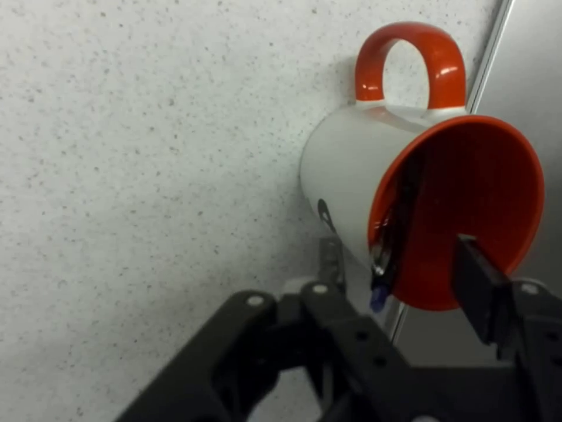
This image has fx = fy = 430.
Operator: Looking at this photo, what's the depth of the surface at [384, 36]? Answer in centimetres. No need to be exact. Use a full sentence.
Robot: The surface at [384, 36] appears at a camera distance of 19 centimeters.
Operator: Looking at this photo, what's the depth of the surface at [228, 38]? Answer in centimetres. No need to be exact. Use a full sentence.
Robot: The surface at [228, 38] appears at a camera distance of 22 centimeters.
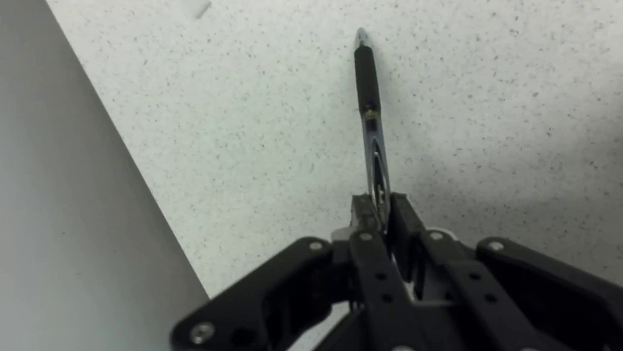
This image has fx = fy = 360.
Operator: Looking at this photo, what's the depth of the surface at [164, 181]? Answer in centimetres. No need to be exact. Use a full sentence.
Robot: The surface at [164, 181] appears at a camera distance of 29 centimeters.
Operator: Looking at this photo, what's the depth of the surface at [606, 44]? Answer in centimetres. No need to be exact. Use a full sentence.
Robot: The surface at [606, 44] appears at a camera distance of 19 centimeters.
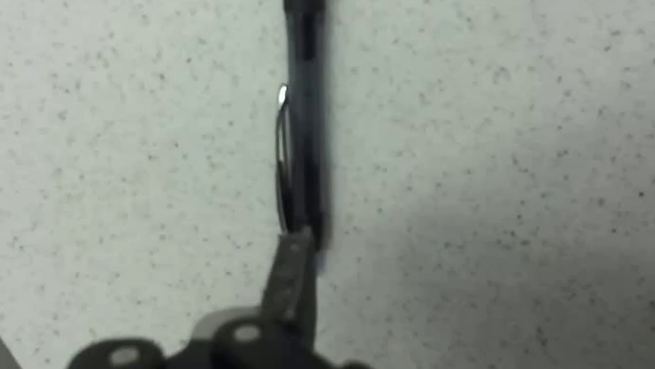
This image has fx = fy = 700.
Operator: Looking at this photo, what's the depth of the surface at [217, 97]? Answer in centimetres. No need to be exact. Use a full sentence.
Robot: The surface at [217, 97] appears at a camera distance of 21 centimeters.
Operator: Looking at this photo, what's the depth of the surface at [110, 55]? Answer in centimetres. No need to be exact. Use a full sentence.
Robot: The surface at [110, 55] appears at a camera distance of 22 centimeters.
